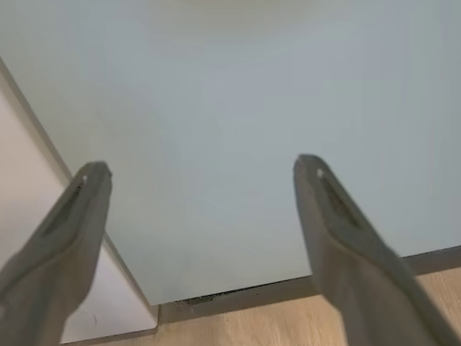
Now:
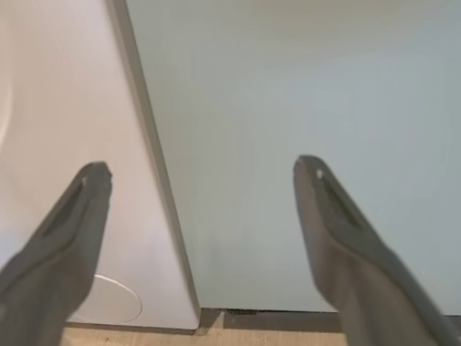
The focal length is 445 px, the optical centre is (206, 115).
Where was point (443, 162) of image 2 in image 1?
[333, 120]
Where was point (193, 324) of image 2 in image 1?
[151, 323]
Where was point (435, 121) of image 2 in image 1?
[314, 82]
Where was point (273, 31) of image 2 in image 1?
[134, 25]
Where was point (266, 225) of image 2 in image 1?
[188, 213]
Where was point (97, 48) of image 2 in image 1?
out of view
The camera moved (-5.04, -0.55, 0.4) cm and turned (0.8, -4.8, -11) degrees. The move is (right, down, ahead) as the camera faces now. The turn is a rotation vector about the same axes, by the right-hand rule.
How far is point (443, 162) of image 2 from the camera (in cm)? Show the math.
In image 1: (333, 120)
Lens distortion: small
Without the rotation = (333, 120) rotated by (-0.8, 4.8, 11) degrees = (370, 155)
Parallax in x = 370 − 443 = -73 px
Pixels from centre = 370 − 206 = 164 px
Depth = (focal length × move right − pixels from centre × move ahead) / parallax = (445 × (-5.04) − 164 × 0.4) / (-73) = (-2242.8 − 65.6) / (-73) = -2308.4 / (-73) = 31.6 cm
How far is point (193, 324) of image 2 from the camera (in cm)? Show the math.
In image 1: (151, 323)
Lens distortion: small
Without the rotation = (151, 323) rotated by (-0.8, 4.8, 11) degrees = (149, 318)
Parallax in x = 149 − 193 = -44 px
Pixels from centre = 149 − 206 = -57 px
Depth = (focal length × move right − pixels from centre × move ahead) / parallax = (445 × (-5.04) − (-57) × 0.4) / (-44) = (-2242.8 − (-22.8)) / (-44) = -2220 / (-44) = 50.5 cm
